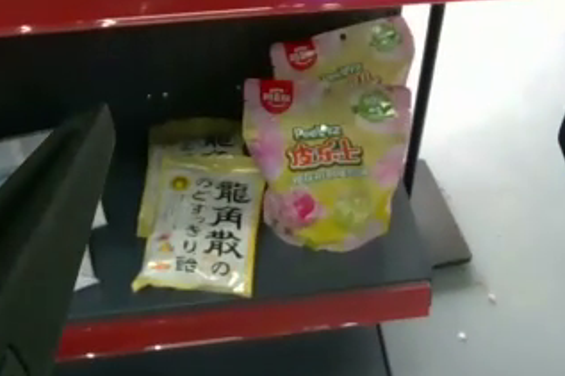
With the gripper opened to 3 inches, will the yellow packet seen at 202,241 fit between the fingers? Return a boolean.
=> False
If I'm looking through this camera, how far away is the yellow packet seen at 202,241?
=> 68.6 centimetres
